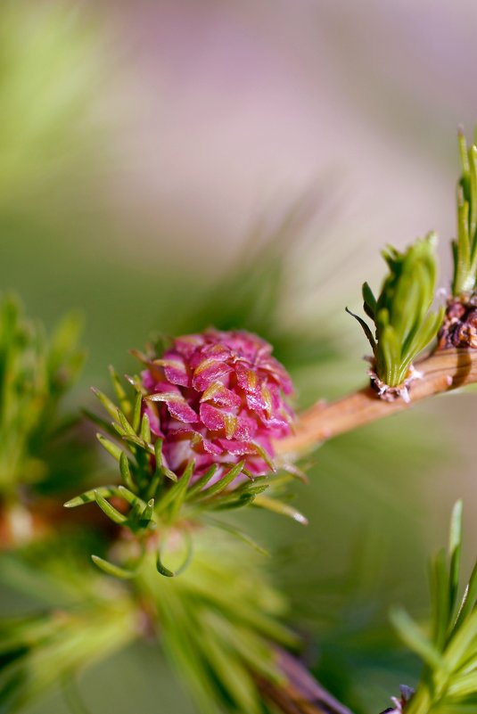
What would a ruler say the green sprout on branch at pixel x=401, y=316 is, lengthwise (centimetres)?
1.2 centimeters

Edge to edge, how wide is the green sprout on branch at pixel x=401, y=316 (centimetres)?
0.7 centimeters

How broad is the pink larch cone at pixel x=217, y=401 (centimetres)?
1.2 centimeters

